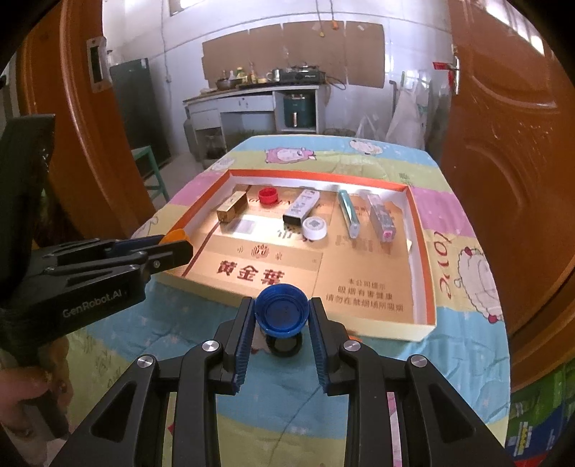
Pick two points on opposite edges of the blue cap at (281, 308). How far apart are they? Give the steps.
Real size ≈ 3.1 cm
Edge pixels: (281, 283), (281, 338)
Size in the image = 338 − 283 = 55 px
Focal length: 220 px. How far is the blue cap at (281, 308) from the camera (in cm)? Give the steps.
Depth = focal length × real size / size in the image = 220 × 3.1 / 55 = 12.4 cm
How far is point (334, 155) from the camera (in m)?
0.460
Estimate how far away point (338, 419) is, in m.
0.127
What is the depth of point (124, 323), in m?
0.197
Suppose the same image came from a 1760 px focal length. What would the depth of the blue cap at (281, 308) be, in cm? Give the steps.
Depth = focal length × real size / size in the image = 1760 × 3.1 / 55 = 99.2 cm
